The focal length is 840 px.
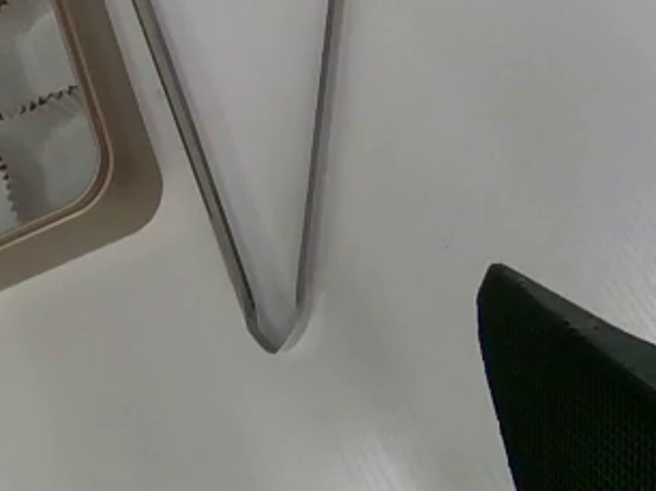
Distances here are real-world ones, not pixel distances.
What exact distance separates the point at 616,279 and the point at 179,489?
0.193 metres

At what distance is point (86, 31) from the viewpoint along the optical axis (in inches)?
13.63

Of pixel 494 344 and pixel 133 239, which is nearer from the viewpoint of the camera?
pixel 494 344

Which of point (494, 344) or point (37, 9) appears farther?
point (37, 9)

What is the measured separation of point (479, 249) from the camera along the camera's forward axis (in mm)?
341

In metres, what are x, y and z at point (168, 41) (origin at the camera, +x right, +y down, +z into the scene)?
(-0.074, -0.095, 0.381)

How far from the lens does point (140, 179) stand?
1.139 feet

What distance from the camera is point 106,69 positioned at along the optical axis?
35.2 cm

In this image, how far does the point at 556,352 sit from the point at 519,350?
0.049ft

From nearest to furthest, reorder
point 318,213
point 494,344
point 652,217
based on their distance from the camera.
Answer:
point 494,344, point 652,217, point 318,213

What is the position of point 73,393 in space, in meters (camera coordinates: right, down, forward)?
(-0.112, 0.065, 0.366)

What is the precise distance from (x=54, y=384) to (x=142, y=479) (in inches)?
2.29

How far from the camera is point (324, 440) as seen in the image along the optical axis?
0.343m

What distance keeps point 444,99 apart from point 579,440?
0.252m

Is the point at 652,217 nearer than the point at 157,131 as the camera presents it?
Yes

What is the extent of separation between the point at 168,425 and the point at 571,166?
195mm

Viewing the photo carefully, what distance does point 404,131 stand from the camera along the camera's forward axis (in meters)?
0.353

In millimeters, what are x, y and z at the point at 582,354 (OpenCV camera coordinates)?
(32, 14, 113)

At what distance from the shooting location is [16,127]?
353 mm

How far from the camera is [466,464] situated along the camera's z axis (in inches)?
13.06

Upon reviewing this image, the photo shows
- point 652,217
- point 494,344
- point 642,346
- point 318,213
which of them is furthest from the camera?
point 318,213

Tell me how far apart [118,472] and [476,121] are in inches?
8.28

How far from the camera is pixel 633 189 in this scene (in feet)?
1.089
